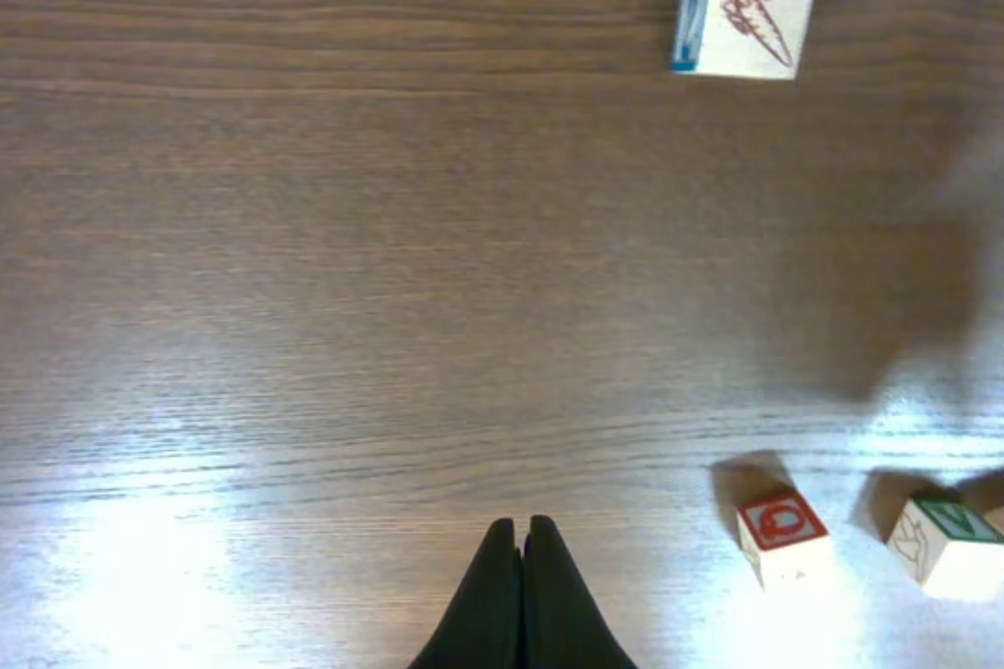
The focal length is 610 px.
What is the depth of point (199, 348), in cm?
23.6
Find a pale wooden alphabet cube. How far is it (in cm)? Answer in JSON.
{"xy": [949, 547], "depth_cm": 25.7}
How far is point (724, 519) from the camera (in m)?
0.282
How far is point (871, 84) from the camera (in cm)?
21.0
